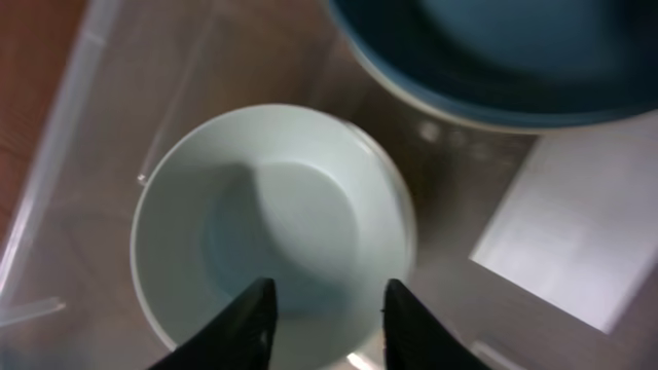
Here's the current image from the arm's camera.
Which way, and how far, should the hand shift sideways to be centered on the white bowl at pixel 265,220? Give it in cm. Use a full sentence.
Centering the tool tip on the white bowl at pixel 265,220 calls for a sideways translation of 3.2 cm to the left.
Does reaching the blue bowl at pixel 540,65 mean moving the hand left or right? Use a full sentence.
Compared with the jaws, the blue bowl at pixel 540,65 is off to the right.
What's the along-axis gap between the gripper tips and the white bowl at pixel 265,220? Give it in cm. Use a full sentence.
The gripper's remaining advance to be level with the white bowl at pixel 265,220 is 7.7 cm.
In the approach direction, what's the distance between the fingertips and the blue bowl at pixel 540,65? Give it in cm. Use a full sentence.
Depth-wise, along the approach, the blue bowl at pixel 540,65 lies in front of the fingers by 8.3 cm.
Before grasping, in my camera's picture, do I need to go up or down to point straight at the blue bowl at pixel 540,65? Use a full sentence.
To aim directly at the blue bowl at pixel 540,65, the end effector must shift, in its own camera frame, up.
